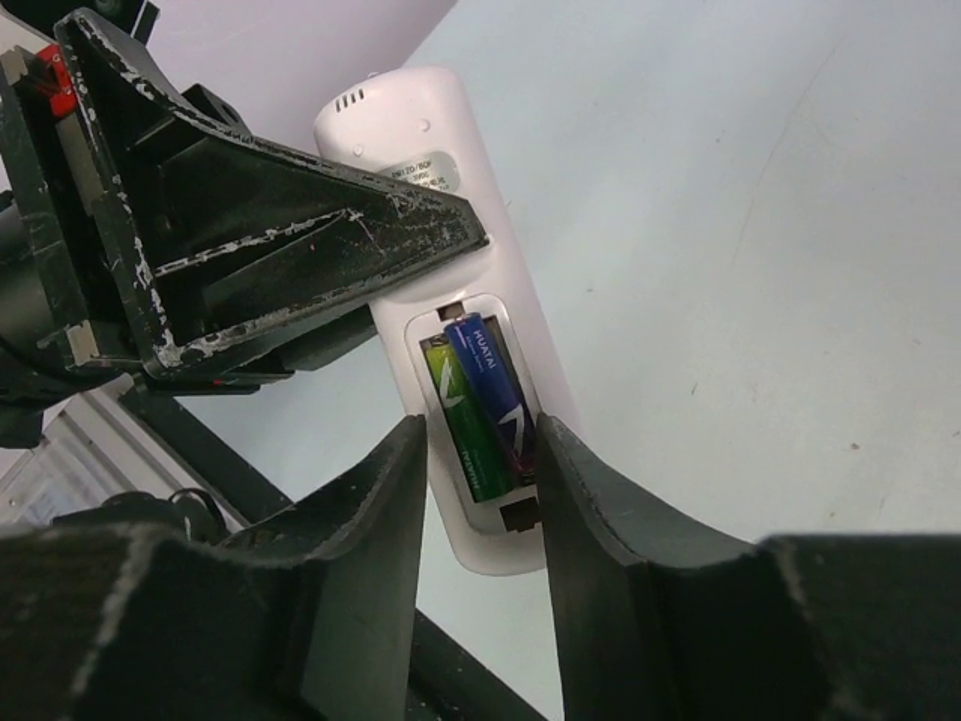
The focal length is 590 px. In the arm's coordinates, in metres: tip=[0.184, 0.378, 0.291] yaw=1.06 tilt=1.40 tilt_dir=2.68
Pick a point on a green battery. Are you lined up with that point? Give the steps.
Green battery: at (488, 473)
Spot straight below the gripper: (489, 438)
Gap right in the picture ≈ -0.001 m
Gap up in the picture ≈ -0.008 m
Picture right, in the arm's axes = (cos(yaw), sin(yaw)) = (cos(1.06), sin(1.06)) = (0.489, 0.872)
Picture up, in the arm's axes = (-sin(yaw), cos(yaw)) = (-0.872, 0.489)
Move = gap right * picture right + gap up * picture up = -0.001 * (0.489, 0.872) + (-0.008) * (-0.872, 0.489) = (0.006, -0.005) m
Target = tip + move = (0.184, 0.378) + (0.006, -0.005) = (0.190, 0.373) m
Length of the move = sqrt(0.006^2 + (-0.005)^2) = 0.008 m
Lined up (within 0.02 m)? 0.008 < 0.02, so yes
